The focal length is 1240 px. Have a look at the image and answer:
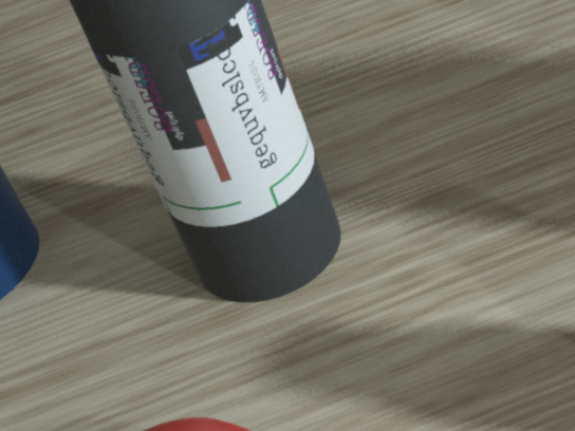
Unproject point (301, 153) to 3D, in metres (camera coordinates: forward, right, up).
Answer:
(0.451, 0.005, 0.023)

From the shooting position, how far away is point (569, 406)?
39.2 cm

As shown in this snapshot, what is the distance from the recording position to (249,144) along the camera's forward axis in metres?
0.430

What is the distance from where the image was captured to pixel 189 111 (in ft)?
1.365

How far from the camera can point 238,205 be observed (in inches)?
17.42

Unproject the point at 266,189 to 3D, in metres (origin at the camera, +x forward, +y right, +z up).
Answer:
(0.442, -0.007, 0.009)

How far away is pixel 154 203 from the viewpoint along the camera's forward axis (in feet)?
1.774

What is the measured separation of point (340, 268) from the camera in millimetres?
474

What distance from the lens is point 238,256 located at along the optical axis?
1.503 feet

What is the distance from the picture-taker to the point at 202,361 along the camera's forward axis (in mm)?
457

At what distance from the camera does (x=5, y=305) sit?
0.517 m
